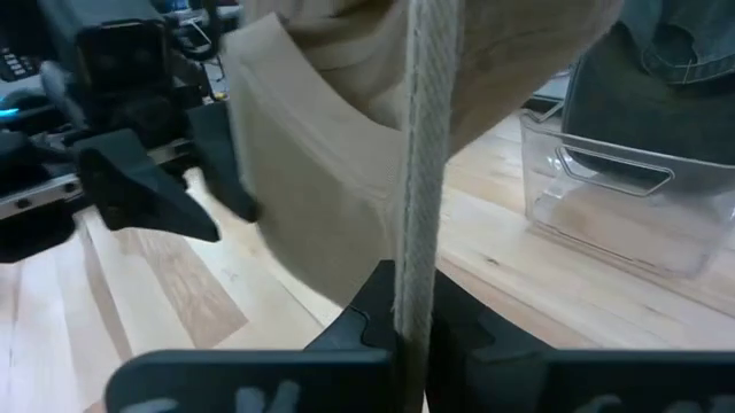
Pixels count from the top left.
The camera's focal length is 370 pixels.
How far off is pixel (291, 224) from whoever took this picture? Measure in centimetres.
about 16.0 centimetres

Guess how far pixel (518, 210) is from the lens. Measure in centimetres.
about 38.5 centimetres

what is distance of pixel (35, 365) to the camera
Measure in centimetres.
about 33.1 centimetres

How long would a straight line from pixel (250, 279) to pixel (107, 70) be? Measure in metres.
about 0.230 metres

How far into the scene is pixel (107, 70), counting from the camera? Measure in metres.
about 0.193 metres

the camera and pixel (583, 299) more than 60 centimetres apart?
no

